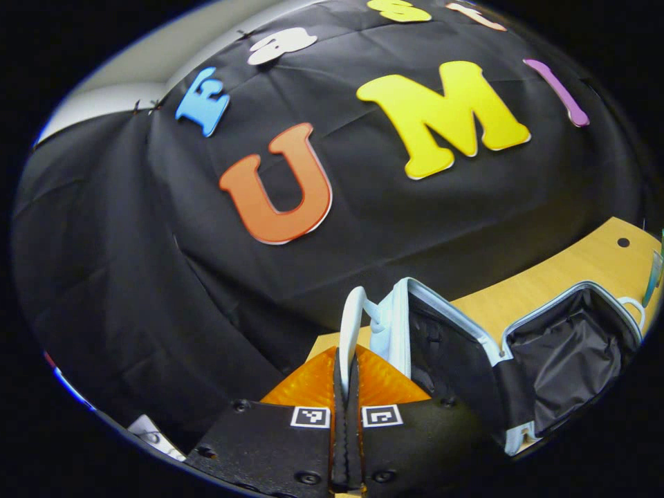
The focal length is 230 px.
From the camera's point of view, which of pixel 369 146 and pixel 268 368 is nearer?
pixel 369 146

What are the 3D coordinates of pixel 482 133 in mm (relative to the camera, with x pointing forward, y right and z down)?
(300, 291, -263)

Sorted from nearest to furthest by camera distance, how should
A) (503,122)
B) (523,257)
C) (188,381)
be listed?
(503,122), (523,257), (188,381)

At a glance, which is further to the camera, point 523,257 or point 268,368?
point 268,368

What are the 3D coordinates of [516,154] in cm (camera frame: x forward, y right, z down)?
(28.7, 37.1, -22.5)

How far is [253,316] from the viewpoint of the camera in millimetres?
582

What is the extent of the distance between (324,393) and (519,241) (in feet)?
1.58

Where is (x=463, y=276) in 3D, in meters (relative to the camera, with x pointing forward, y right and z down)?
(0.398, 0.274, 0.065)

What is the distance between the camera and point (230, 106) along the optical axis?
414mm

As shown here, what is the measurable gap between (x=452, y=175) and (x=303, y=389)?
0.42 m

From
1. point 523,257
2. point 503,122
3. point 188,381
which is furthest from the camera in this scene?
point 188,381

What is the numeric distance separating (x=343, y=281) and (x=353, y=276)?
0.03 m

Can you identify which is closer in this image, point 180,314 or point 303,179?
point 303,179

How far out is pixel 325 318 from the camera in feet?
1.71

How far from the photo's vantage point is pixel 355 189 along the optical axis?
398mm

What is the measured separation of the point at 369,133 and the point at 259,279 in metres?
0.46

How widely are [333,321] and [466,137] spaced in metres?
0.56

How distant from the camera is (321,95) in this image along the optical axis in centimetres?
35.1

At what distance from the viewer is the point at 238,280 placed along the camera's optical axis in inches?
21.71

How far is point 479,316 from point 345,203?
1.288ft

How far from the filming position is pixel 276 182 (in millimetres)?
443

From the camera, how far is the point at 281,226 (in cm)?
46.6

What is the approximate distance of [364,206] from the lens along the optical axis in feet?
1.33
